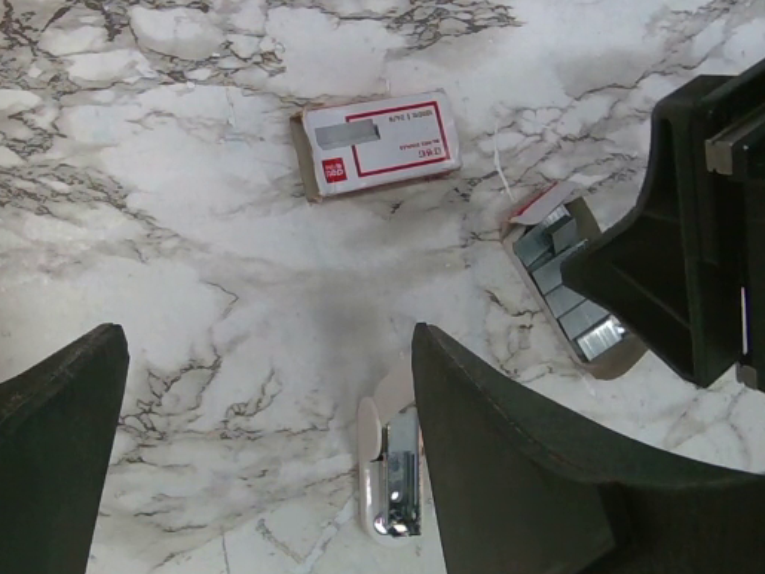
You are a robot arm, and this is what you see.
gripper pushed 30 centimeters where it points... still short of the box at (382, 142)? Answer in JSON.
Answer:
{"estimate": false}
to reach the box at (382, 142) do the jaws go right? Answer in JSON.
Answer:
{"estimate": true}
